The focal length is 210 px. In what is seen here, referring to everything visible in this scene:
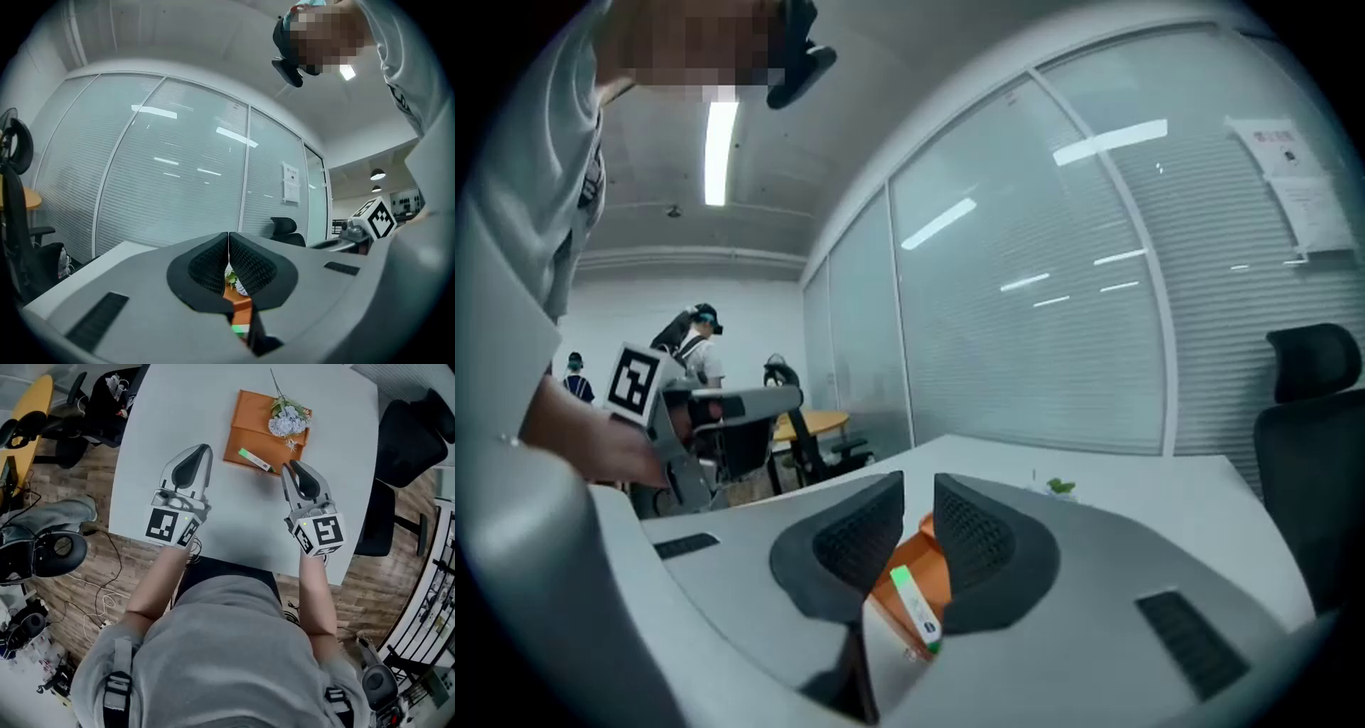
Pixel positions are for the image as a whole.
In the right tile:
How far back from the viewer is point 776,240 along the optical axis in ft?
9.941

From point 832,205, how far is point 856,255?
3.822 feet

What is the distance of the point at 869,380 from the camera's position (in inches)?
64.10

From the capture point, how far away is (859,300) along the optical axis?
5.506 feet

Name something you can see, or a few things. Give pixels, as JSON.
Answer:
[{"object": "package", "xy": [915, 603]}]

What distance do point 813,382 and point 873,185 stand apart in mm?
2480

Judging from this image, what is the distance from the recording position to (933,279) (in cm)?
106.0

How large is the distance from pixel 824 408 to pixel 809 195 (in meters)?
3.166

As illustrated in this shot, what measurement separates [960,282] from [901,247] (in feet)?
1.823

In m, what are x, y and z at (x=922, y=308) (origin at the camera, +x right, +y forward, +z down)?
(0.058, 1.140, -0.302)

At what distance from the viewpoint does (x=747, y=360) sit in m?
2.748

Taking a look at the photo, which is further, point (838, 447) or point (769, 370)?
point (838, 447)

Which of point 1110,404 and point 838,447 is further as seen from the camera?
point 838,447

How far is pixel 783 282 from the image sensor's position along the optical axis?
3.132 m

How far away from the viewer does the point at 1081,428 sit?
0.592 meters

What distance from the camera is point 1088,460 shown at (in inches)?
19.40

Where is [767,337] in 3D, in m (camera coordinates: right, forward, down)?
(-2.203, 2.914, -0.395)

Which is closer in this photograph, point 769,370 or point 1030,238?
point 1030,238
